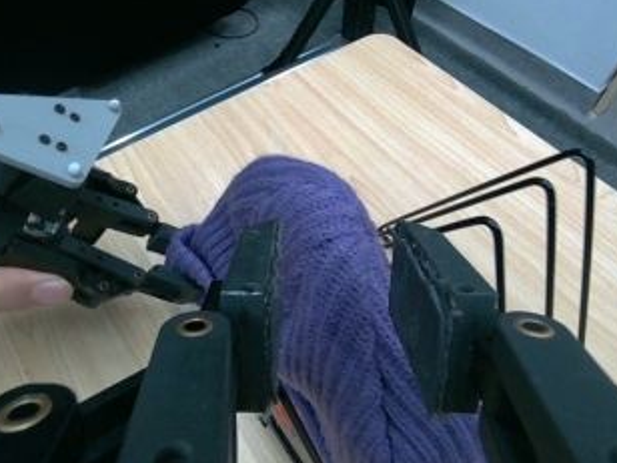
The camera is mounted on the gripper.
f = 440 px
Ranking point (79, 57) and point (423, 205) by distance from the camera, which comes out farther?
Point (79, 57).
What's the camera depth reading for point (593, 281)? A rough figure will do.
About 0.34 m.
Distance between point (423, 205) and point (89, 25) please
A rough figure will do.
About 1.28 m.
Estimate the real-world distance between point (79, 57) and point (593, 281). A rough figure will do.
About 1.46 m.
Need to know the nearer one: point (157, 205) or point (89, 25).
Point (157, 205).
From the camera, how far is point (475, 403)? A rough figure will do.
About 0.08 m.
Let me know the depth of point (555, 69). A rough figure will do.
About 1.31 m.
